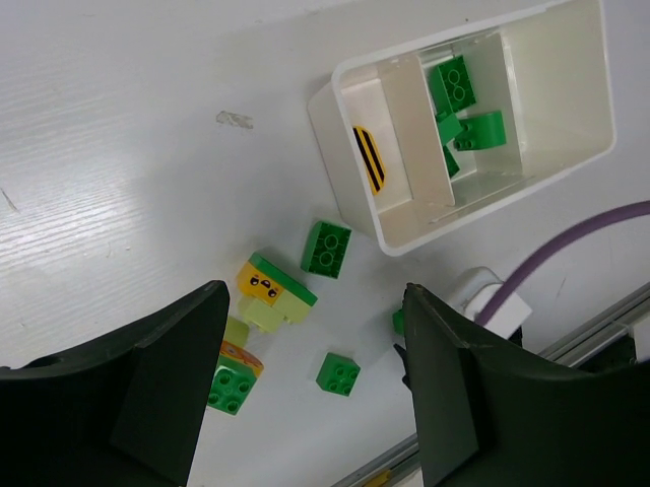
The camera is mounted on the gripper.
Question: open gripper how much for the green brick at pixel (328, 240) (centimetres)?
Answer: approximately 4 centimeters

Question: what depth is the green brick at pixel (328, 240) at
(Unit: centimetres)
Answer: approximately 36 centimeters

Question: How broad is the dark green lego at pixel (339, 370) (centimetres)?
Answer: approximately 4 centimeters

Question: The green brick at pixel (328, 240) from the dark green lego at pixel (339, 370), distance (centimetres)?
Answer: approximately 13 centimeters

